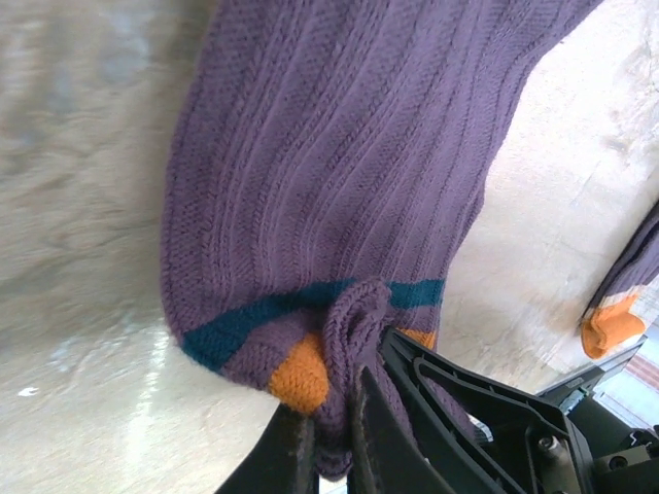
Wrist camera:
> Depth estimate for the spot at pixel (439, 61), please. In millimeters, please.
97 mm
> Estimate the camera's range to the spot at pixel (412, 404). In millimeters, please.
112 mm
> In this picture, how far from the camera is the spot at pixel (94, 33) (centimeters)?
6.1 cm
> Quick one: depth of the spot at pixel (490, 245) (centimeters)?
17.0 cm
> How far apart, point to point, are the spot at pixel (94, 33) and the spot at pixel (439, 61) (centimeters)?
7.3 cm
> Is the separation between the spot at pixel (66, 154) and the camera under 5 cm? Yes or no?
No
